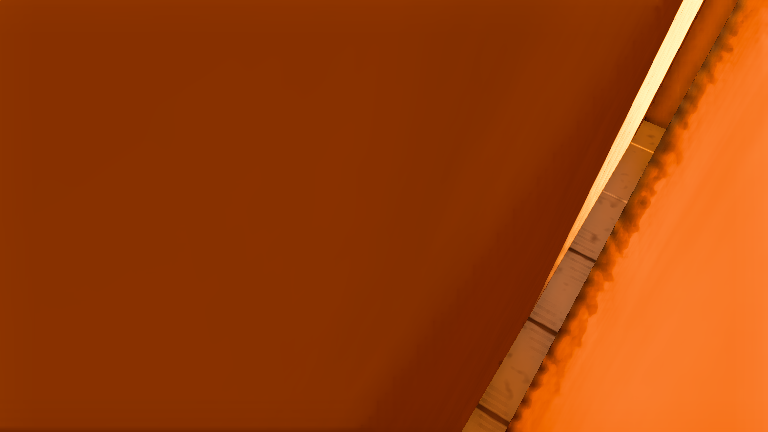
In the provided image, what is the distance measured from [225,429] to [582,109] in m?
0.525

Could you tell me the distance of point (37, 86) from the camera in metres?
0.085

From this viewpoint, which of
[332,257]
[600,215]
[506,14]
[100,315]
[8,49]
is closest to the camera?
[8,49]

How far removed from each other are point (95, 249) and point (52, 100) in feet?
0.103

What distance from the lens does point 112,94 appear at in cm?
9.7

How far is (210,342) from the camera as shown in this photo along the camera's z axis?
166 millimetres

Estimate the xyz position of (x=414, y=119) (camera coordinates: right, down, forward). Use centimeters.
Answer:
(1.1, -3.4, 22.0)

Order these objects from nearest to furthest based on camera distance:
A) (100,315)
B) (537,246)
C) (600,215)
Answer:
(100,315), (537,246), (600,215)

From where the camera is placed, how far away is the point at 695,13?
2.067 meters

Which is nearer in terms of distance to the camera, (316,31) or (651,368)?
(316,31)

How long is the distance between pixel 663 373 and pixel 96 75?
0.439 ft

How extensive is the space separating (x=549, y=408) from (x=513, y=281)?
42.6 centimetres

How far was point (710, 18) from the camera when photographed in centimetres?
238.1

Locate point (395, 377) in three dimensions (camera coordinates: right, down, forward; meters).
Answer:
(0.008, 0.111, 0.432)

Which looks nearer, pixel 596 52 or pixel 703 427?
pixel 703 427

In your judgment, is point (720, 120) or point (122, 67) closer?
point (122, 67)

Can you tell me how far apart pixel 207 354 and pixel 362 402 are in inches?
8.76

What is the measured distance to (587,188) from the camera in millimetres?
1416

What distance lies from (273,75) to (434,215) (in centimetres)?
18.7

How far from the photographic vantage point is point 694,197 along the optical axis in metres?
0.279

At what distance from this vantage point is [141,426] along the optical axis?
155 millimetres

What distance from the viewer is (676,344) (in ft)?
0.494

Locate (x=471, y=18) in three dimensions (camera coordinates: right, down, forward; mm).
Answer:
(31, -69, 222)
